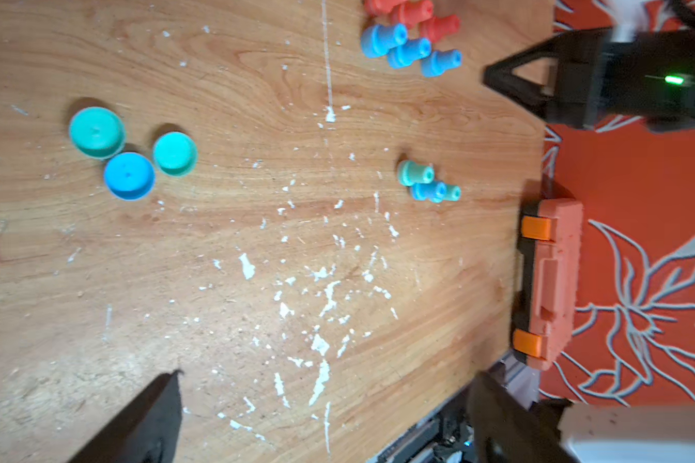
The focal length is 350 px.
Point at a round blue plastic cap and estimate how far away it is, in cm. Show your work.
Position in the image: (128, 173)
Opposite edges: (129, 152), (129, 200)
Apparent size = 200 - 152 = 48 px
Actual size ≈ 2.7 cm
Depth = focal length × actual size / apparent size = 350 × 2.7 / 48 = 19.7 cm
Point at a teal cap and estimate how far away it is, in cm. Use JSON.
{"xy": [97, 134], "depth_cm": 19.5}
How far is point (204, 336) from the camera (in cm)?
24.8
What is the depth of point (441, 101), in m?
0.423
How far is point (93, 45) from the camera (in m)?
0.192
